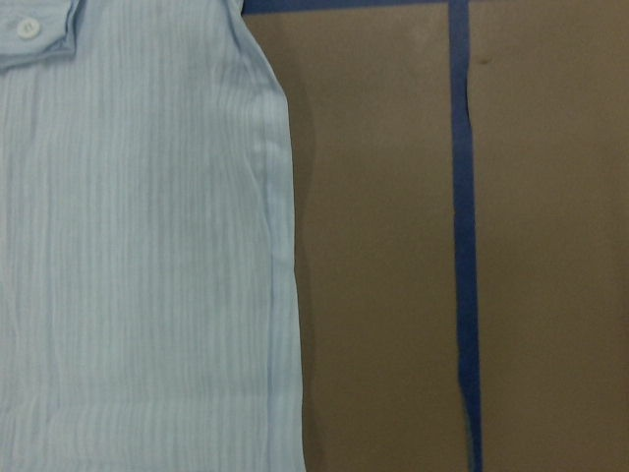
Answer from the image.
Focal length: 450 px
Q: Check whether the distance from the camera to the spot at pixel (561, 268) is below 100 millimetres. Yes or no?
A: No
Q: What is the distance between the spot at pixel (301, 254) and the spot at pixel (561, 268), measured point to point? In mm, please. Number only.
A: 122
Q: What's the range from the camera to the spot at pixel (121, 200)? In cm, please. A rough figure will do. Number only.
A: 23
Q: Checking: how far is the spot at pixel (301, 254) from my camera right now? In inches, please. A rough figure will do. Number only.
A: 9
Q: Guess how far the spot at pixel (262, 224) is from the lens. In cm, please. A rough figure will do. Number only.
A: 23
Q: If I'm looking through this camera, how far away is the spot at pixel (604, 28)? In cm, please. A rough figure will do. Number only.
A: 22
